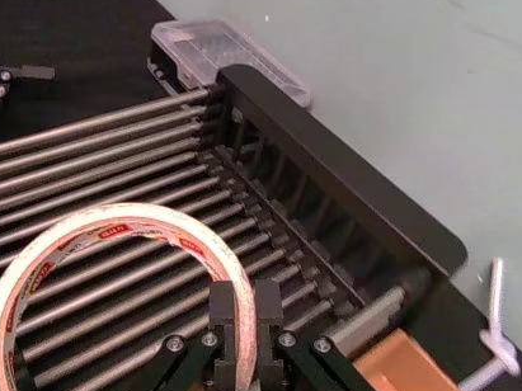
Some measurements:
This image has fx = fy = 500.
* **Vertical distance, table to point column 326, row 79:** 6.6 cm.
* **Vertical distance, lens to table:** 28.3 cm.
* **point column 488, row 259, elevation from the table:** 3.3 cm.
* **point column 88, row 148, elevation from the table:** 5.5 cm.
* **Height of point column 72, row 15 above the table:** 0.0 cm.
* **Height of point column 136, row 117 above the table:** 7.1 cm.
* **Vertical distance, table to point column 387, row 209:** 8.7 cm.
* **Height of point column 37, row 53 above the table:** 0.0 cm.
